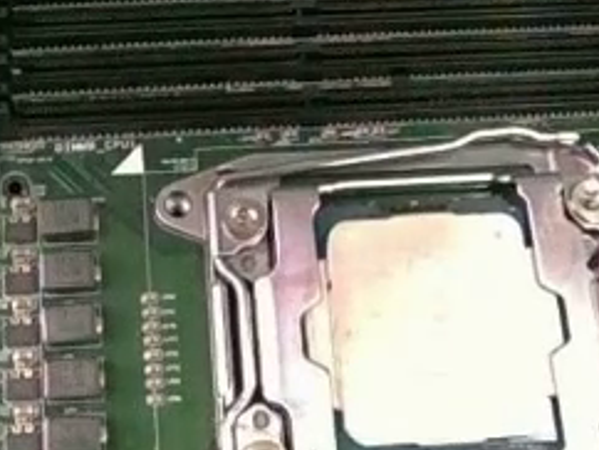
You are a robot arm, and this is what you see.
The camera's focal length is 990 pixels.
**Question:** How broad is the cpu? (in centimeters)
**Answer:** 5.0 cm

**Question:** Say the depth of the cpu. (in centimeters)
**Answer:** 18.6 cm

